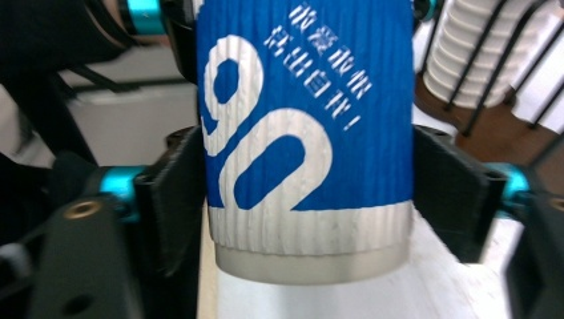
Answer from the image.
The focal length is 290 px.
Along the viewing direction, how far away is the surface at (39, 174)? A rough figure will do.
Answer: 35 centimetres
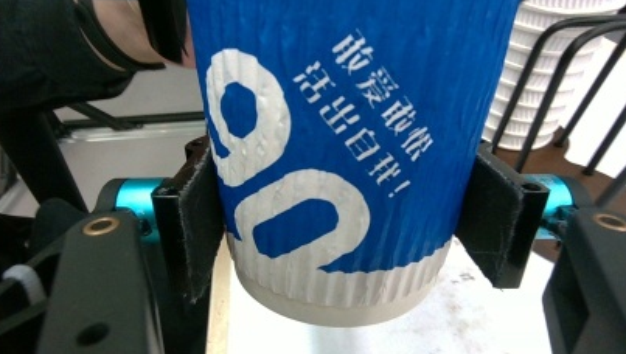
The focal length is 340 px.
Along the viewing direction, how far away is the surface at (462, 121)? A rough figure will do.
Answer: 7 centimetres
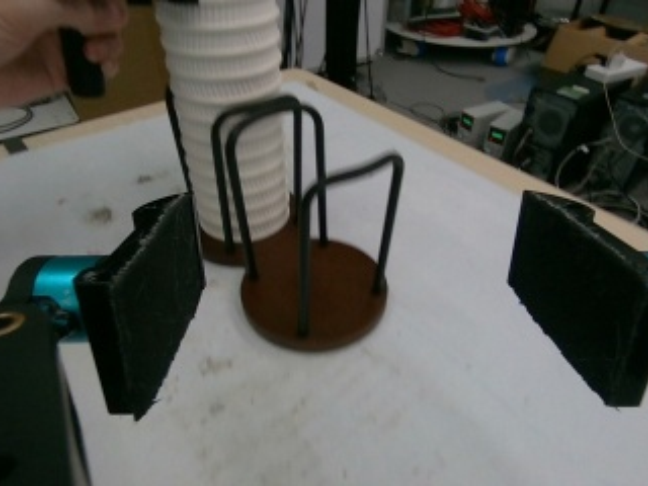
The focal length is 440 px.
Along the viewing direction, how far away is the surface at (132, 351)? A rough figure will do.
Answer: 8 centimetres
